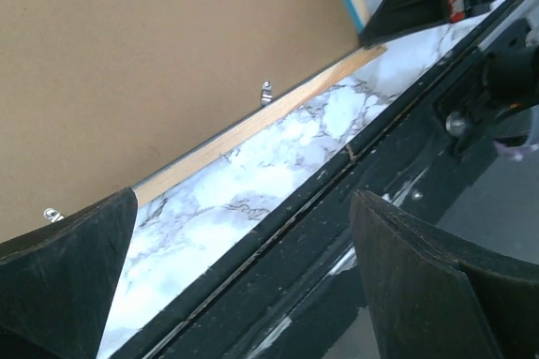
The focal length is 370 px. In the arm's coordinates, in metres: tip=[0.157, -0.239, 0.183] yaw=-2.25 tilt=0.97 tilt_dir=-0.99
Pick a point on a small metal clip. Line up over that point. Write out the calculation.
Small metal clip: at (267, 88)
Spot straight below the gripper: (171, 182)
Error right in the picture ≈ 0.085 m
Error up in the picture ≈ 0.084 m
Picture right, in the arm's axes = (cos(yaw), sin(yaw)) = (cos(-2.25), sin(-2.25)) = (-0.628, -0.778)
Picture up, in the arm's axes = (-sin(yaw), cos(yaw)) = (0.778, -0.628)
Move = error right × picture right + error up × picture up = 0.085 × (-0.628, -0.778) + 0.084 × (0.778, -0.628) = (0.012, -0.119) m
Target = tip + move = (0.157, -0.239) + (0.012, -0.119) = (0.169, -0.358) m
Distance to move = √(0.012² + (-0.119)²) = 0.120 m
Already lined up (within 0.02 m)? 0.120 ≥ 0.02, so no
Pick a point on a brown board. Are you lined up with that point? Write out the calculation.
Brown board: at (117, 44)
Spot straight below the gripper: (171, 182)
Error right in the picture ≈ -0.042 m
Error up in the picture ≈ 0.110 m
Picture right, in the arm's axes = (cos(yaw), sin(yaw)) = (cos(-2.25), sin(-2.25)) = (-0.628, -0.778)
Picture up, in the arm's axes = (-sin(yaw), cos(yaw)) = (0.778, -0.628)
Move = error right × picture right + error up × picture up = -0.042 × (-0.628, -0.778) + 0.110 × (0.778, -0.628) = (0.112, -0.036) m
Target = tip + move = (0.157, -0.239) + (0.112, -0.036) = (0.269, -0.275) m
Distance to move = √(0.112² + (-0.036)²) = 0.118 m
Lined up (within 0.02 m)? 0.118 ≥ 0.02, so no
